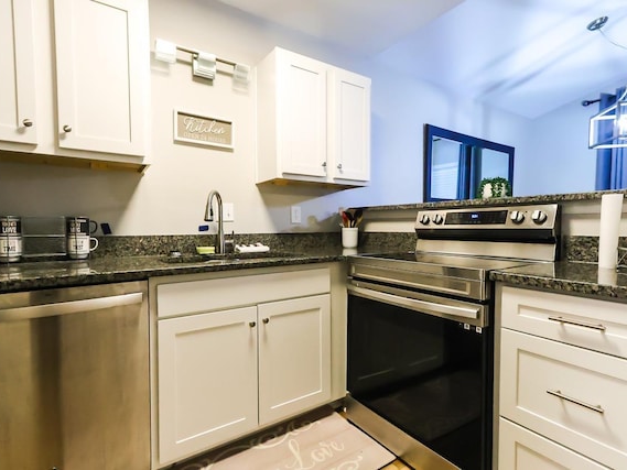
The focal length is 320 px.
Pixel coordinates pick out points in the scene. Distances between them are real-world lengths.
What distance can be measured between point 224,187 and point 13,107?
3.23 feet

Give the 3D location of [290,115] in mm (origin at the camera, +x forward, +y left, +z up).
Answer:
(1928, 138, 723)

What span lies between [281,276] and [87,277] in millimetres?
771

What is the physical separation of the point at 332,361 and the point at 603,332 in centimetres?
121

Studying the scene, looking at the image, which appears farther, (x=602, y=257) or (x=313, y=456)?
(x=313, y=456)

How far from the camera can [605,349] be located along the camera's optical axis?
872 millimetres

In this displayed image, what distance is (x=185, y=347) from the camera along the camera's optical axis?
1.33m

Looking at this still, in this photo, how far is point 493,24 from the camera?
2.45 meters

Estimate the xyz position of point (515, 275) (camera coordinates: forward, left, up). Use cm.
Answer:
(106, -68, -14)

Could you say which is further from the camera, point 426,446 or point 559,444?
point 426,446

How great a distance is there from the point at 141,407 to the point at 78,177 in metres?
1.12

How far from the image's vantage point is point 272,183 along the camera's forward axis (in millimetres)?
2134

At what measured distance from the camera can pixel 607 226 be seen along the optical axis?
45.0 inches

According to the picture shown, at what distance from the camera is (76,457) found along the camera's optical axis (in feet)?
3.69

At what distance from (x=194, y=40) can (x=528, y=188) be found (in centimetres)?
472

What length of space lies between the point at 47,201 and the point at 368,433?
194cm

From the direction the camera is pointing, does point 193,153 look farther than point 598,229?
Yes

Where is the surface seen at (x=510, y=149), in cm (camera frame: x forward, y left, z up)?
(418, -261, 113)

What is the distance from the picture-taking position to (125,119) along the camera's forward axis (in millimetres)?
1422

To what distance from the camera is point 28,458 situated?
105 centimetres

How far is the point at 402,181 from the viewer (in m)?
3.00

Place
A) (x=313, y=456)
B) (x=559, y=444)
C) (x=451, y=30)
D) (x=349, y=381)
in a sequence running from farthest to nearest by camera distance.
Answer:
(x=451, y=30)
(x=349, y=381)
(x=313, y=456)
(x=559, y=444)

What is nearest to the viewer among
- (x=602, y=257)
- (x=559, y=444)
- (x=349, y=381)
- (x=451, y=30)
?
(x=559, y=444)
